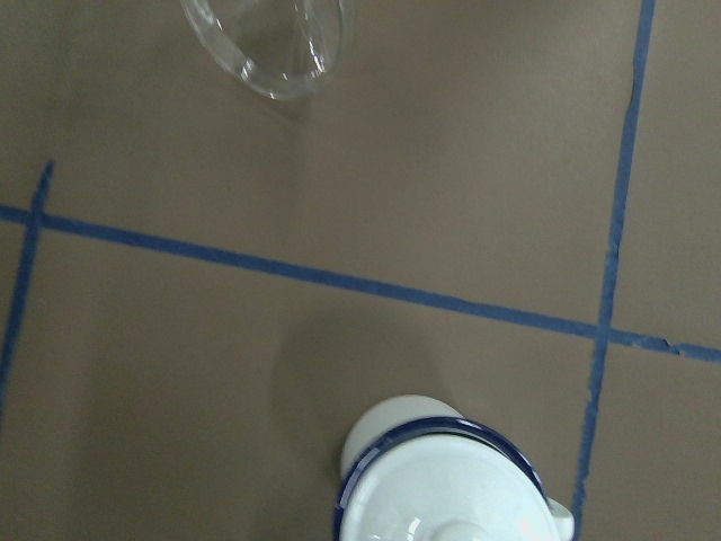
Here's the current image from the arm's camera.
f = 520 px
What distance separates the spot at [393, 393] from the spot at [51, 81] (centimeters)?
Best guess: 31.9 centimeters.
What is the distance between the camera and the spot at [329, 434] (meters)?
Somewhere near 0.358 meters.
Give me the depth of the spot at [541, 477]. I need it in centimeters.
Roughly 36.4 centimeters from the viewpoint.
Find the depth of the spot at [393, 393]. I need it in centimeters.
36.2 centimeters from the camera.
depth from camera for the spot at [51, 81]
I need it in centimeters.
I'd estimate 35.9 centimeters.
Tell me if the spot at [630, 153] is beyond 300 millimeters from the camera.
Yes
